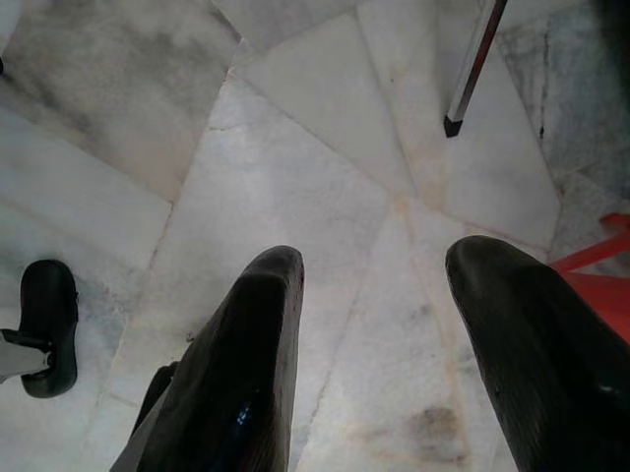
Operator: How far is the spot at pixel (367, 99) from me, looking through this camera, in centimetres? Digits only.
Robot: 67
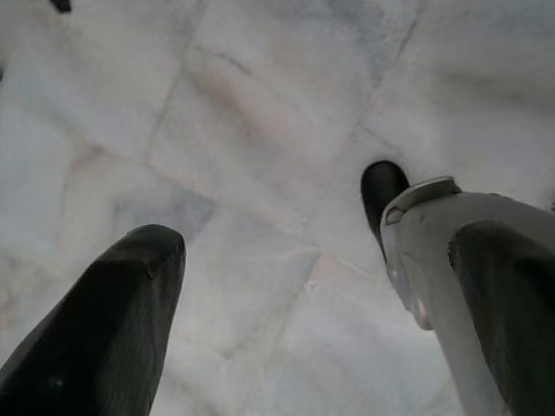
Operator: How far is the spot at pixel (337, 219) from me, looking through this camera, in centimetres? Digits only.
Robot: 63
